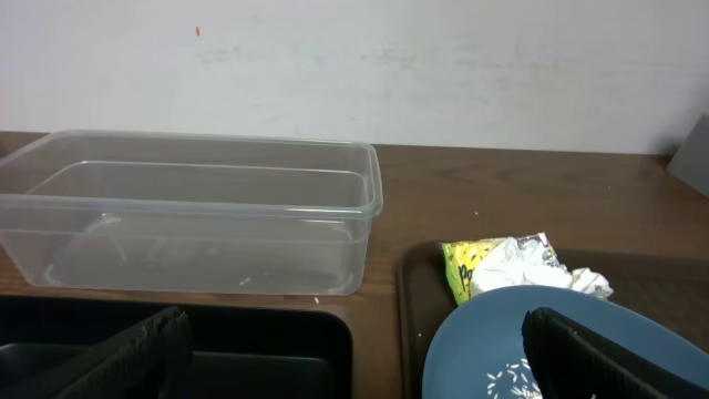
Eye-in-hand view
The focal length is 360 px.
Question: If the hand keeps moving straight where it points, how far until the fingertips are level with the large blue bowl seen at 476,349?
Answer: roughly 11.3 centimeters

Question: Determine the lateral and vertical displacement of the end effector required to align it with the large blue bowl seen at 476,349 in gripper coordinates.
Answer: right by 8.6 centimeters, down by 13.7 centimeters

